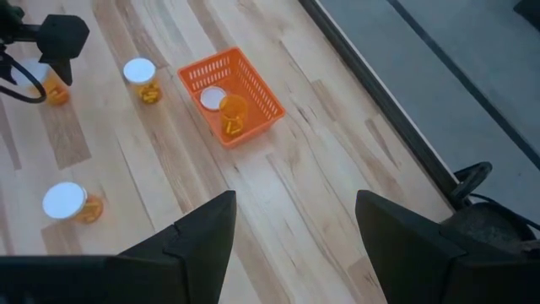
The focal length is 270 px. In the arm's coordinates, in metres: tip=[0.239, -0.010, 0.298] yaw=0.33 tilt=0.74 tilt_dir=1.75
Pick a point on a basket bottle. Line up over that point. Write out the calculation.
Basket bottle: pixel (229, 113)
Where the gripper would land: (249, 243)
Offset right in the image ≈ -0.039 m
Offset up in the image ≈ 0.188 m
Image right, in the arm's axes = (cos(yaw), sin(yaw)) = (cos(0.33), sin(0.33)) = (0.946, 0.324)
Image up, in the arm's axes = (-sin(yaw), cos(yaw)) = (-0.324, 0.946)
Move = offset right × image right + offset up × image up = -0.039 × (0.946, 0.324) + 0.188 × (-0.324, 0.946) = (-0.098, 0.165) m
Goal = tip + move = (0.239, -0.010) + (-0.098, 0.165) = (0.141, 0.155) m
Distance to move = √((-0.098)² + 0.165²) = 0.192 m
Already lined up (within 0.02 m)? 0.192 ≥ 0.02, so no
